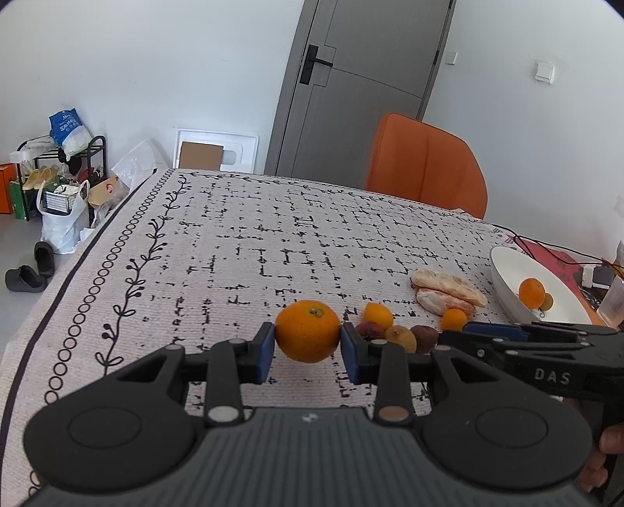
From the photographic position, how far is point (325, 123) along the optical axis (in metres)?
1.537

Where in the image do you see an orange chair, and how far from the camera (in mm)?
[425, 168], 809 mm

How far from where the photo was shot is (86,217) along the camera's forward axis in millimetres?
1192

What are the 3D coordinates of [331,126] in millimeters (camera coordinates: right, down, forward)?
(125, -775, 1550)

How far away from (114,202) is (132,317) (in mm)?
1499

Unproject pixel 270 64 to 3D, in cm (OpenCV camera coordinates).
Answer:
(-21.1, -104.9, 128.6)

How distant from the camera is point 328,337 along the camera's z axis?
0.452 ft

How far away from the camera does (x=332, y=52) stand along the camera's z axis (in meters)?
1.289

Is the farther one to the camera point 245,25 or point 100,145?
point 100,145

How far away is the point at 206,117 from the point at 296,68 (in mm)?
560

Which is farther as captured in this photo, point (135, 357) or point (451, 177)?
point (451, 177)

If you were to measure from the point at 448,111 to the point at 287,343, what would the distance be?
67.18 inches

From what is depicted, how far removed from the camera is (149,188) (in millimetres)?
336

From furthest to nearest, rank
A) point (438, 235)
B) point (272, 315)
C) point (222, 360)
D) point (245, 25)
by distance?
point (245, 25), point (438, 235), point (272, 315), point (222, 360)

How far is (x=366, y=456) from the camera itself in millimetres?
46

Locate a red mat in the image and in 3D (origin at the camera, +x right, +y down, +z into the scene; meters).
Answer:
[554,254], at (0.706, -0.019, 0.618)

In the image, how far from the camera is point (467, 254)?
15.54 inches

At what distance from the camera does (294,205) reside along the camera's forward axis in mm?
387

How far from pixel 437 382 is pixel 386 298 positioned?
188 millimetres
